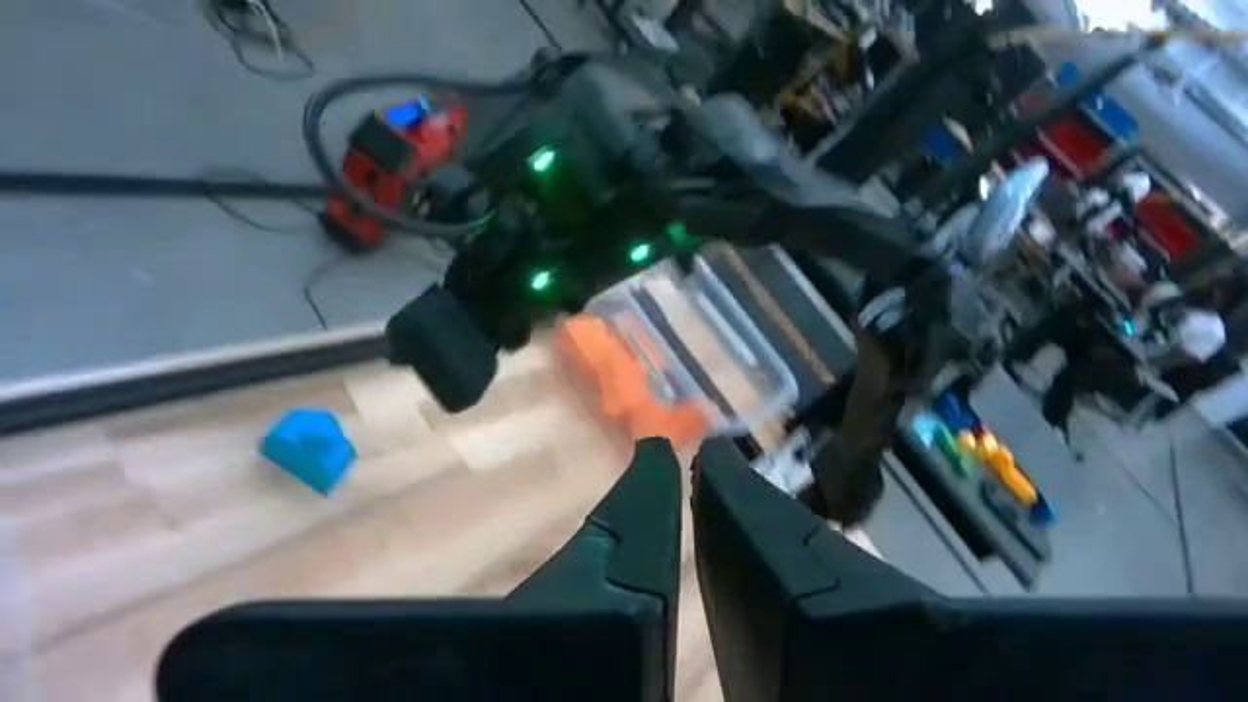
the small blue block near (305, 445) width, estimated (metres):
0.06
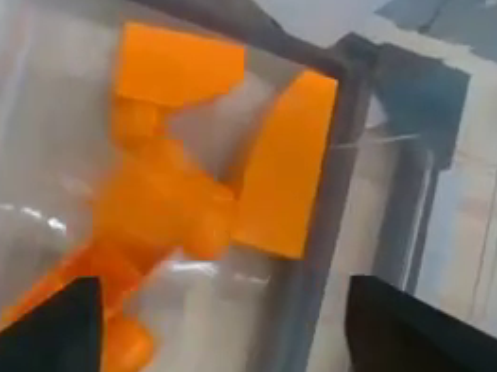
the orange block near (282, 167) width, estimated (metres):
0.04
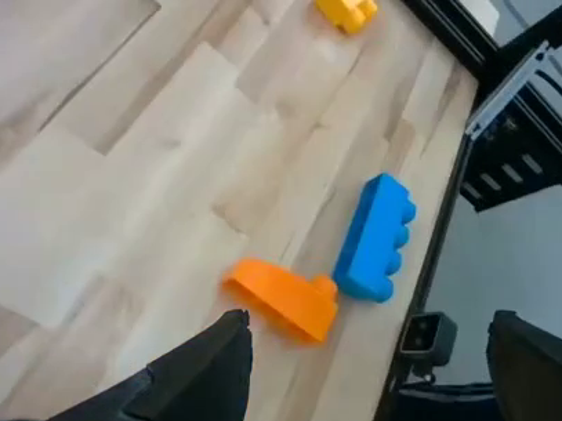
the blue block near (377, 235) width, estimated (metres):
0.06
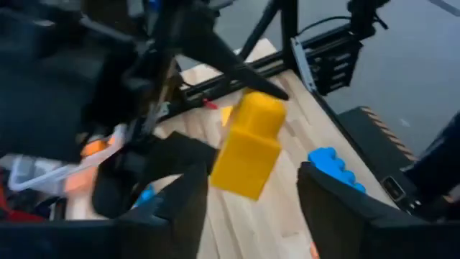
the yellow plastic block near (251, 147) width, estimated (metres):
0.03
